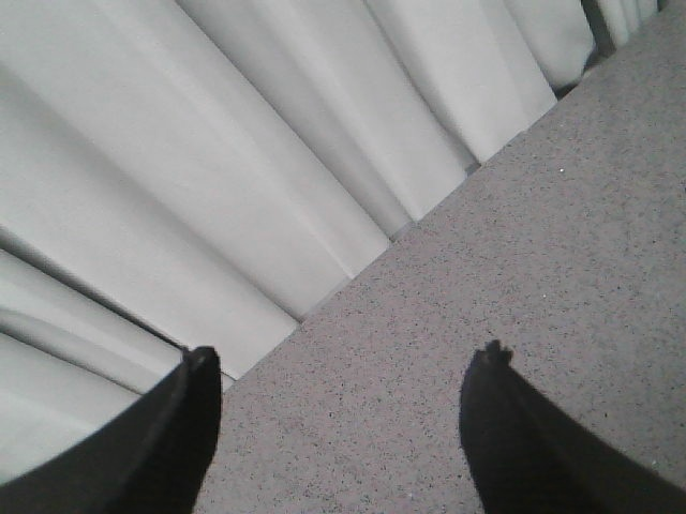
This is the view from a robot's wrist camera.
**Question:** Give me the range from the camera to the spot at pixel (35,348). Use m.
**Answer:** 0.526 meters

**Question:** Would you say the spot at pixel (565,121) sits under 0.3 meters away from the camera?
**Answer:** no

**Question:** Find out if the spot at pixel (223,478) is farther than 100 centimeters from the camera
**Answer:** no

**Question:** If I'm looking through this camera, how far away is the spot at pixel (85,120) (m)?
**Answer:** 0.479 meters

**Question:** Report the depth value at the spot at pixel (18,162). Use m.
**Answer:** 0.450 meters

